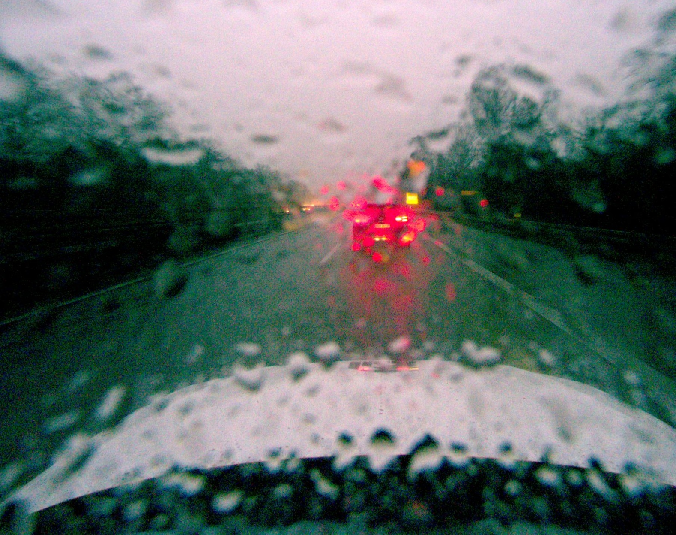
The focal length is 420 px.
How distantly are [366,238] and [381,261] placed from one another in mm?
757

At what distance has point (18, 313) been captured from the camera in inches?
263

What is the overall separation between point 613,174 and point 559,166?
24.2ft

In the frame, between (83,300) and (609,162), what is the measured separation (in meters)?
20.2

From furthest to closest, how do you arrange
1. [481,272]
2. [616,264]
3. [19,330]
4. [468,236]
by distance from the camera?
[468,236], [616,264], [481,272], [19,330]

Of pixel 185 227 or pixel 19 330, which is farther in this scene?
pixel 185 227

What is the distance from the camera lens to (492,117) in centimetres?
4426

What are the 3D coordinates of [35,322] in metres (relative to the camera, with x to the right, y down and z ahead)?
(-4.07, 0.67, 6.27)

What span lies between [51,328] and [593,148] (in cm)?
6620

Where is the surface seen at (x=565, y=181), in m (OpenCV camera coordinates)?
(14.53, -5.36, 24.60)

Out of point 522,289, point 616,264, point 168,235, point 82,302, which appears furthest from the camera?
point 168,235

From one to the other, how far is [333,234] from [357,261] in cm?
102

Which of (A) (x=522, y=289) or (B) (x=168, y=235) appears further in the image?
(B) (x=168, y=235)

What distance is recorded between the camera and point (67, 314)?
659 centimetres

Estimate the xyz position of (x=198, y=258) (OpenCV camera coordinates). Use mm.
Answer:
(-3833, -317, 12217)

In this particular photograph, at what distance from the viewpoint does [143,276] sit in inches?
378

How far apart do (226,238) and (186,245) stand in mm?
3159

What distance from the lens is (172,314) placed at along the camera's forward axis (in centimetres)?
630

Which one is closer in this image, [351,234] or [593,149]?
[351,234]

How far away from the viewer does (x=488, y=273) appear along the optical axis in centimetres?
881

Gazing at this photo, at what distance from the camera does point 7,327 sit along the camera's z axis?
6.09 meters

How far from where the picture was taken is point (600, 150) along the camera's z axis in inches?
2145

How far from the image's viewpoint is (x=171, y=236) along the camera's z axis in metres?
14.9
